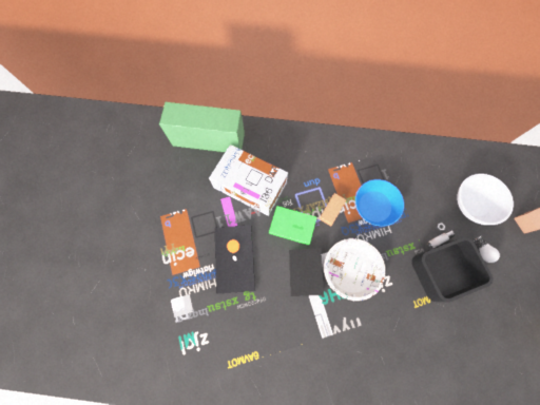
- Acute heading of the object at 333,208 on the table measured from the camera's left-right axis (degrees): 58
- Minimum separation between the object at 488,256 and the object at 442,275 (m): 0.020
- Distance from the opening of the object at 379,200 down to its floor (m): 0.026
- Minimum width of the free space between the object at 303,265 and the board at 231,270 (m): 0.063
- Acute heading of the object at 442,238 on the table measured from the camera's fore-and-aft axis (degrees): 63
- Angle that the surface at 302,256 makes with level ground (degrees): 19
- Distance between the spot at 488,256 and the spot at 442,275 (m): 0.087
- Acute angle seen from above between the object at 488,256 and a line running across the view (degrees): 59
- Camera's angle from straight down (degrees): 17
